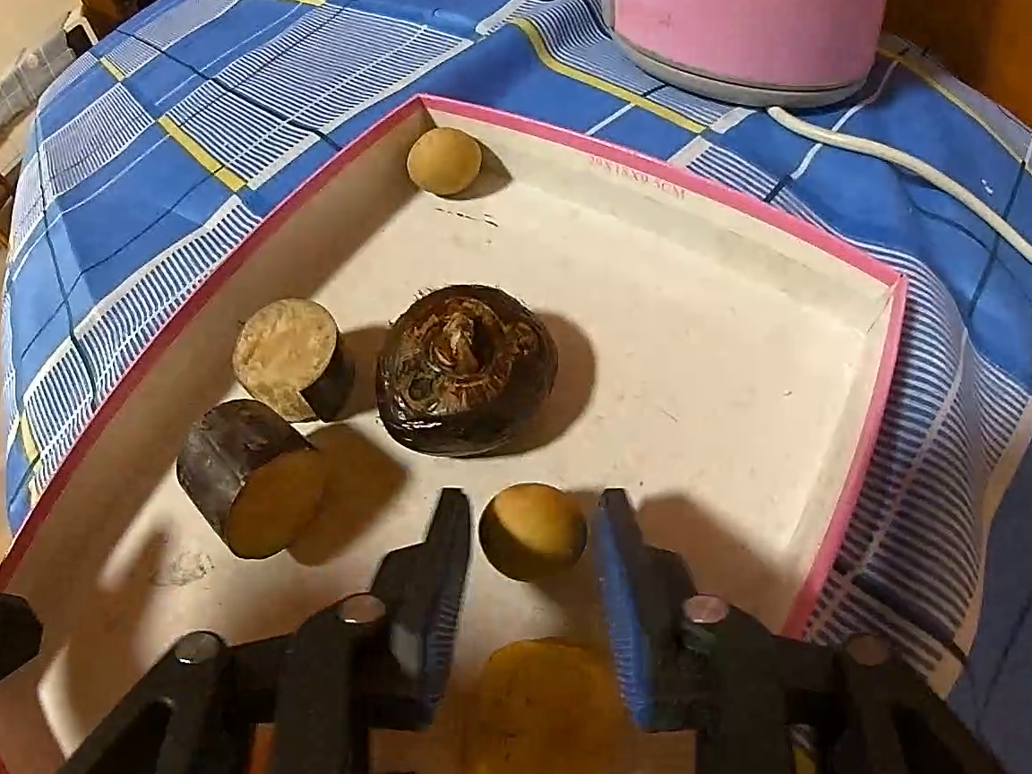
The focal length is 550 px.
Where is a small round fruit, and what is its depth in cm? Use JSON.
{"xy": [531, 531], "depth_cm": 11.6}
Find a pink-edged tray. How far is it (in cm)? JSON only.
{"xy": [857, 393], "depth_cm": 13.4}
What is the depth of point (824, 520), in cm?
11.0
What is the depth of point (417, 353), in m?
0.139
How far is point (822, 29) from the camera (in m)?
0.181
